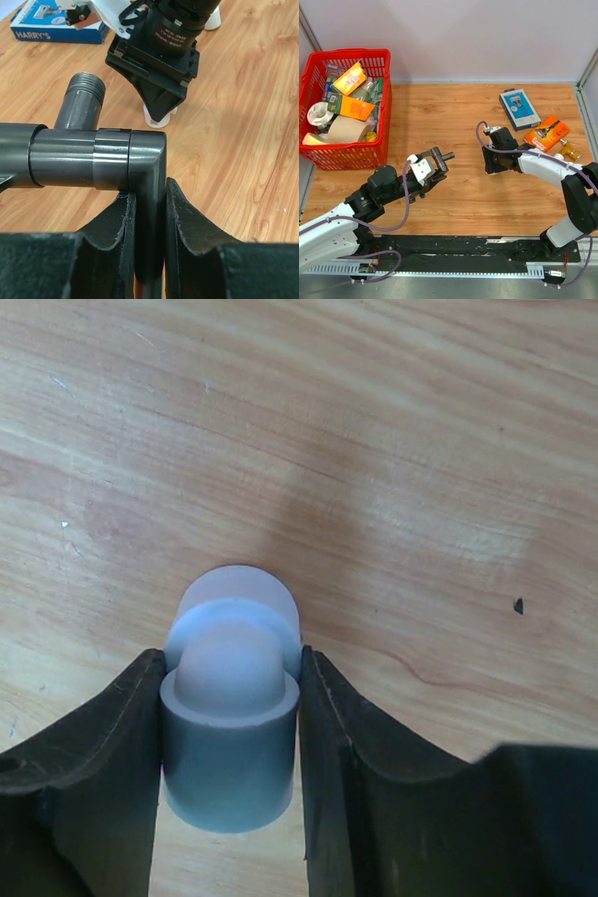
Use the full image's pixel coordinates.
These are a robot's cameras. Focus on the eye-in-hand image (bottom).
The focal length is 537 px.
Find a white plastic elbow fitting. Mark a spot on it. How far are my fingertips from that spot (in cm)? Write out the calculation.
Where the fingertips would meet: at (208, 659), depth ≈ 14.9 cm
White plastic elbow fitting: at (231, 749), depth ≈ 11.8 cm
Ahead = object depth - fingertip depth = 11.8 - 14.9 = -3.1 cm
Right of the fingertips ≈ 0.6 cm
Down from the fingertips ≈ 1.6 cm
Total distance = √(ahead² + right² + down²) = √((-3.1)² + 0.6² + 1.6²) = 3.5 cm
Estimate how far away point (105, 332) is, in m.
0.145
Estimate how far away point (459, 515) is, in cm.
15.1
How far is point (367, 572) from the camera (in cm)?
15.9
